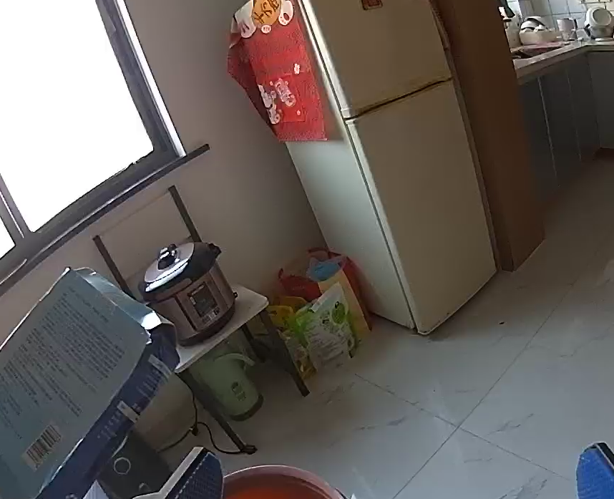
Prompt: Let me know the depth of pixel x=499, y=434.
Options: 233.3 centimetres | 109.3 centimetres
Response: 109.3 centimetres

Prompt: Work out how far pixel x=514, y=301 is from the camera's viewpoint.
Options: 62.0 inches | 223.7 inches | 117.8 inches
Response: 62.0 inches

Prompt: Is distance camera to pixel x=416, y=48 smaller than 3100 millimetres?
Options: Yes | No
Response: Yes

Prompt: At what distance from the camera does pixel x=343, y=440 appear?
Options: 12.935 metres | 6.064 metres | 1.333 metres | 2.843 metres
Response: 1.333 metres

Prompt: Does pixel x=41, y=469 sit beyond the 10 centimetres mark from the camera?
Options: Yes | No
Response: Yes

